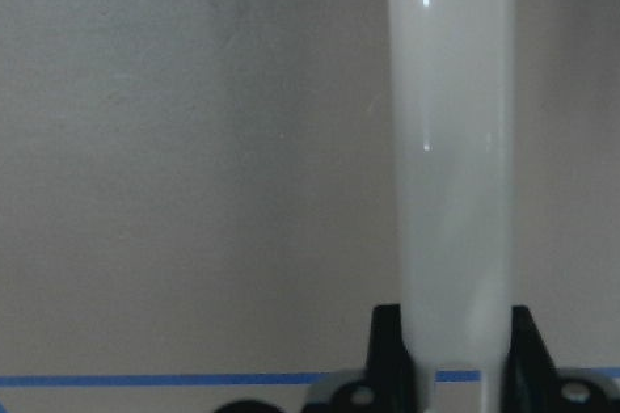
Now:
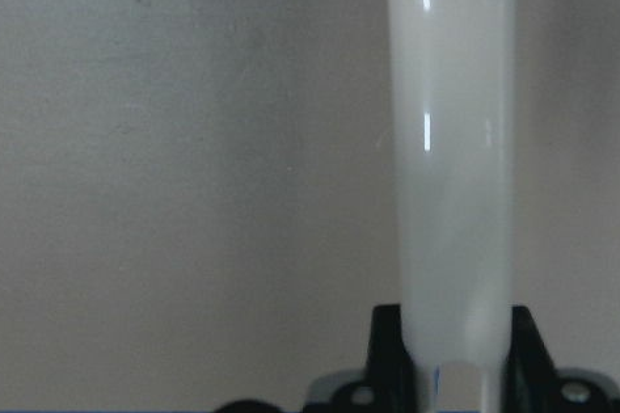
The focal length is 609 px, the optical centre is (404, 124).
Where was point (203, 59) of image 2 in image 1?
[190, 28]
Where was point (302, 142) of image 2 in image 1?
[293, 109]
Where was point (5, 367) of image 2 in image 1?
[17, 334]
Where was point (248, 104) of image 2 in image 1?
[237, 72]
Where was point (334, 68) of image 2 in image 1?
[322, 34]
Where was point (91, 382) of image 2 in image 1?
[100, 347]
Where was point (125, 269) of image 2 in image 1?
[126, 238]
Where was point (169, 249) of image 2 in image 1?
[168, 218]
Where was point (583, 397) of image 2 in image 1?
on the gripper
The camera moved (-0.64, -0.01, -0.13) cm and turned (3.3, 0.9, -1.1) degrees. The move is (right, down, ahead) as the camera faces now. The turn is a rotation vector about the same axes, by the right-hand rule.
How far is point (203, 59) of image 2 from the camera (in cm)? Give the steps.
In image 1: (190, 28)
Lens distortion: small
Without the rotation = (190, 28) rotated by (-3.3, -0.9, 1.1) degrees = (182, 59)
Disparity in x = 182 − 203 = -21 px
Pixels from centre = 182 − 404 = -222 px
Depth = (focal length × move right − pixels from centre × move ahead) ÷ disparity = (609 × (-0.64) − (-222) × (-0.13)) ÷ (-21) = (-389.76 − 28.86) ÷ (-21) = -418.62 ÷ (-21) = 19.9 cm
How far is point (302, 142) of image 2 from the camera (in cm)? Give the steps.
In image 1: (293, 109)
Lens distortion: small
Without the rotation = (293, 109) rotated by (-3.3, -0.9, 1.1) degrees = (283, 142)
Disparity in x = 283 − 302 = -19 px
Pixels from centre = 283 − 404 = -121 px
Depth = (focal length × move right − pixels from centre × move ahead) ÷ disparity = (609 × (-0.64) − (-121) × (-0.13)) ÷ (-19) = (-389.76 − 15.73) ÷ (-19) = -405.49 ÷ (-19) = 21.3 cm
